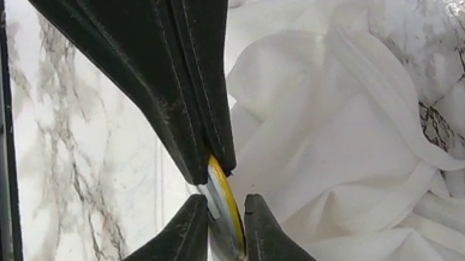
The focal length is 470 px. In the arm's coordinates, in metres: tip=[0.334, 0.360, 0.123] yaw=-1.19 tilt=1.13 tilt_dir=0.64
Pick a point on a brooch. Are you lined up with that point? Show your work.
Brooch: at (221, 193)
Where the gripper would land if it went straight down: (333, 216)
Gap right in the picture ≈ 0.007 m (as if seen from straight overhead; perspective puts the point's pixel left of the landing spot)
Gap up in the picture ≈ 0.003 m
Picture right, in the arm's axes = (cos(yaw), sin(yaw)) = (cos(-1.19), sin(-1.19)) = (0.372, -0.928)
Picture up, in the arm's axes = (-sin(yaw), cos(yaw)) = (0.928, 0.372)
Move = gap right × picture right + gap up × picture up = 0.007 × (0.372, -0.928) + 0.003 × (0.928, 0.372) = (0.005, -0.005) m
New position = tip + move = (0.334, 0.360) + (0.005, -0.005) = (0.339, 0.355) m
Distance to move = √(0.005² + (-0.005)²) = 0.007 m
Lined up (within 0.02 m)? 0.007 < 0.02, so yes
